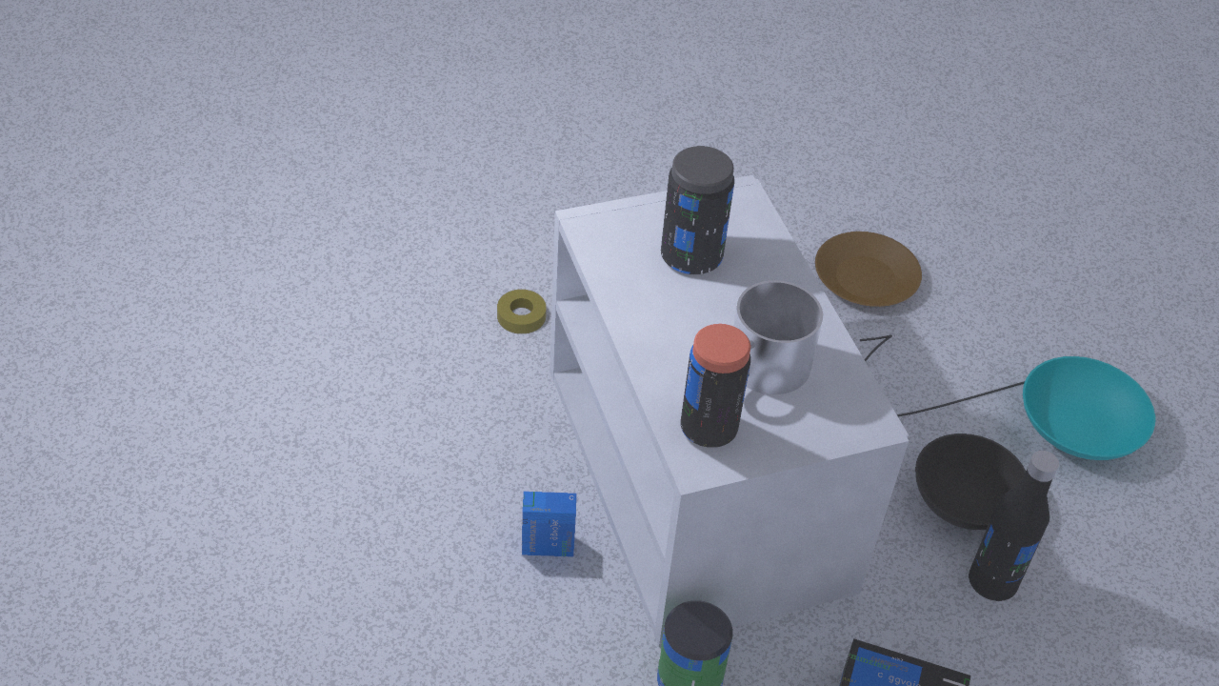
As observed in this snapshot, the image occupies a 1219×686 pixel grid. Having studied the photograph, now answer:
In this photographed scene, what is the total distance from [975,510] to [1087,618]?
0.19 metres

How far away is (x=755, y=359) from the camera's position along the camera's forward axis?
1.54 meters

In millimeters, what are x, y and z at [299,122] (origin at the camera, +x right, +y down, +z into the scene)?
(-481, -342, 2279)

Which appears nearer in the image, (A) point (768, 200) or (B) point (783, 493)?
(B) point (783, 493)

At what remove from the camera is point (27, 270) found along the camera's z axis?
6.673 ft

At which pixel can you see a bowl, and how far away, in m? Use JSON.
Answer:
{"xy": [1088, 408], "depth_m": 1.958}

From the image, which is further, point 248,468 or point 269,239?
point 269,239

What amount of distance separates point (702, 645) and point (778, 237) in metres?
0.49

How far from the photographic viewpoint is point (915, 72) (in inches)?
96.41

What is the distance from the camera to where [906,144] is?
2.32 metres

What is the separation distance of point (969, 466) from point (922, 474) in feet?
0.24

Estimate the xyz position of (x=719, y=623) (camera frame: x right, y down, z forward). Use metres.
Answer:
(0.118, 0.301, 1.580)

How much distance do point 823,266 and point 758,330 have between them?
0.51m

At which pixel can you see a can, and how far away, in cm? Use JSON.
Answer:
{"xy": [694, 645], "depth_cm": 156.0}

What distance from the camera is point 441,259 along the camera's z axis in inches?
82.31

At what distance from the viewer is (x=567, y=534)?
172.6 cm

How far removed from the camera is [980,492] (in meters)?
1.85

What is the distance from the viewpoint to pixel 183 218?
2120 millimetres

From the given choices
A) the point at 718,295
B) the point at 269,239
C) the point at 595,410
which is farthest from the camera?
the point at 269,239
